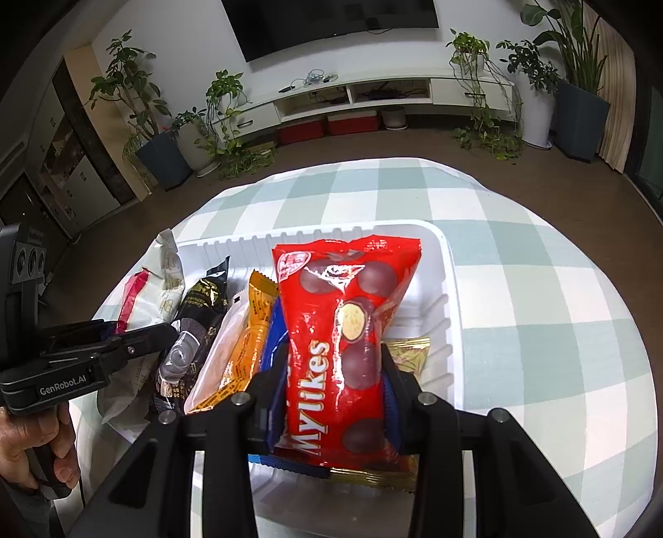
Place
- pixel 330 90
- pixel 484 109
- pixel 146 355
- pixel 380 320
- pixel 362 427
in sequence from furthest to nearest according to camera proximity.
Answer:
pixel 330 90, pixel 484 109, pixel 146 355, pixel 380 320, pixel 362 427

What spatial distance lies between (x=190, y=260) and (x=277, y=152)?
1704 mm

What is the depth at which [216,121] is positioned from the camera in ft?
4.68

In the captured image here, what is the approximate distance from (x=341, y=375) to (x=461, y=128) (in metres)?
1.80

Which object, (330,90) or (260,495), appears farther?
(330,90)

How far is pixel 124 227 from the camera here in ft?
6.03

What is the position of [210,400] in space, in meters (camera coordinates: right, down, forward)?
(-0.075, 0.070, 0.132)

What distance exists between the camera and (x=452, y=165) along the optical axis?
1075 mm

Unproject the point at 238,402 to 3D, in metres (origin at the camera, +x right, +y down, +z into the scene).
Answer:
(-0.031, 0.038, 0.073)

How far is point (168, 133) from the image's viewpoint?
4.755 feet

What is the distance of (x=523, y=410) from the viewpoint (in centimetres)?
10.4

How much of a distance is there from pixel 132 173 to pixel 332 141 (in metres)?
2.18

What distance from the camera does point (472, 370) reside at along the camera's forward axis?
12.9cm

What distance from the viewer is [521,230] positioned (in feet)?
0.59

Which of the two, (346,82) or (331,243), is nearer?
(331,243)

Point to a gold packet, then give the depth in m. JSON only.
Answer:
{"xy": [408, 352], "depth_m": 0.136}

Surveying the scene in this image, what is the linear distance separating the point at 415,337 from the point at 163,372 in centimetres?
17.5

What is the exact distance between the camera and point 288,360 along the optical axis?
9.7 centimetres
